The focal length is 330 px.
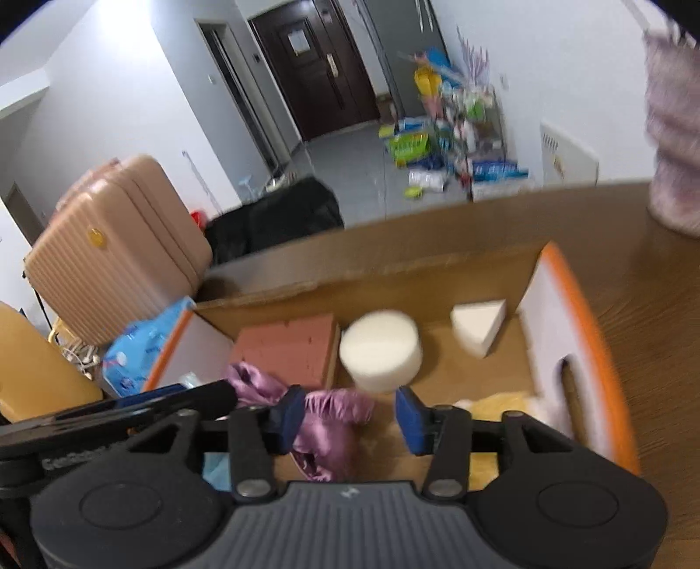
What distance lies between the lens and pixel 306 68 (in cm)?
330.8

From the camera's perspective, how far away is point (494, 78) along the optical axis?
1.221 meters

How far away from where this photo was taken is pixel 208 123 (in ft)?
6.947

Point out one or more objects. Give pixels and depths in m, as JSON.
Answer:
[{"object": "pink sponge block", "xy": [289, 350], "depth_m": 0.265}, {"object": "white wedge sponge", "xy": [479, 324], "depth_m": 0.235}, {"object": "round white sponge", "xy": [381, 350], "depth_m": 0.235}, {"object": "black bag", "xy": [271, 219], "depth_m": 1.023}, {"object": "box", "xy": [586, 333], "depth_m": 0.146}]

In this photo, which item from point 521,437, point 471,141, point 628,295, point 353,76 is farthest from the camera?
point 353,76

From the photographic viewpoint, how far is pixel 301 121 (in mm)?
3853

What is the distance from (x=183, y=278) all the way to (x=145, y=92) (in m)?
2.581

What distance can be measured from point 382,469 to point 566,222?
1.074 ft

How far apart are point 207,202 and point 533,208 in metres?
2.747

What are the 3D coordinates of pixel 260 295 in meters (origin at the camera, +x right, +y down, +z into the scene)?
(-0.080, -0.019, 0.279)

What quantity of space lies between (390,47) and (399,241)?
100.02 inches

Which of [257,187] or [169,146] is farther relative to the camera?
[257,187]

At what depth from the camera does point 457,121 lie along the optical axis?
1.566 meters

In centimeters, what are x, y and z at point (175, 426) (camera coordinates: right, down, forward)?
(-5.1, 3.1, 8.0)

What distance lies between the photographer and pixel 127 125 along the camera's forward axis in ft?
6.199

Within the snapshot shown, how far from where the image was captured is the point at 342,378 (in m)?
0.264

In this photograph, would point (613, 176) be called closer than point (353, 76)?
Yes

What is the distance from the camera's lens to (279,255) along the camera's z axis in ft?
1.479
